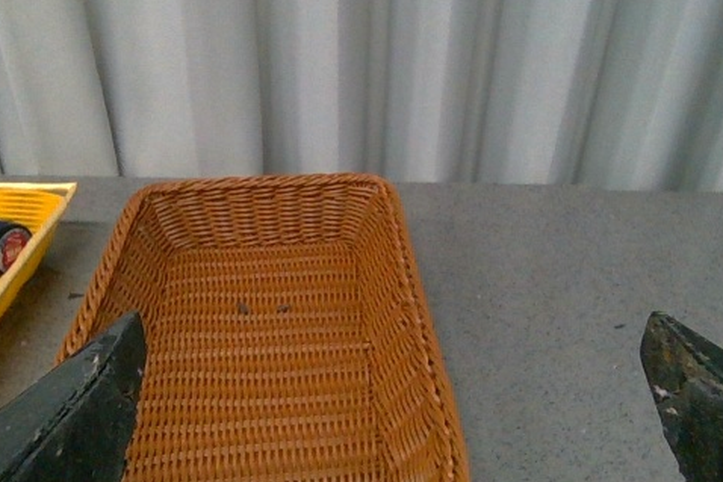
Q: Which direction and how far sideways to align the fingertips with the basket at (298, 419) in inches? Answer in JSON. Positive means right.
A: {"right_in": -1.2}
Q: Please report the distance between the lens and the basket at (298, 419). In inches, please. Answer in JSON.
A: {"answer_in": 15.7}
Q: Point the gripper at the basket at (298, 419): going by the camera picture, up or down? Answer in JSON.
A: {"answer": "down"}
